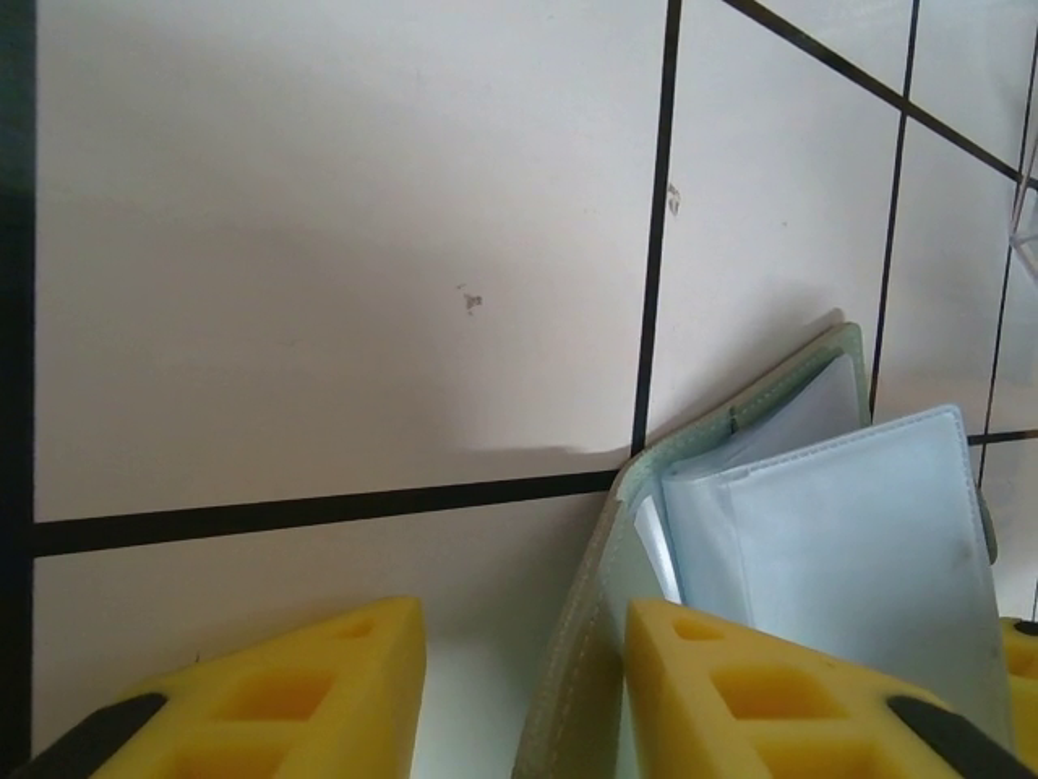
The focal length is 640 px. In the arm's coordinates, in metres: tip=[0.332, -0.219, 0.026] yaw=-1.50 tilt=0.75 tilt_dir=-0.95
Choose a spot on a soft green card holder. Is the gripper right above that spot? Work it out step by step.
Soft green card holder: pixel (578, 737)
Where the gripper would land: (525, 627)
Gap right in the image ≈ -0.001 m
Gap up in the image ≈ -0.010 m
Image right, in the arm's axes = (cos(yaw), sin(yaw)) = (cos(-1.50), sin(-1.50)) = (0.071, -0.997)
Image up, in the arm's axes = (-sin(yaw), cos(yaw)) = (0.997, 0.071)
Move = gap right × image right + gap up × image up = -0.001 × (0.071, -0.997) + (-0.010) × (0.997, 0.071) = (-0.010, 0.000) m
Target = tip + move = (0.332, -0.219) + (-0.010, 0.000) = (0.322, -0.219) m
Length of the move = √((-0.010)² + 0.000²) = 0.010 m
Lined up (within 0.02 m)? 0.010 < 0.02, so yes
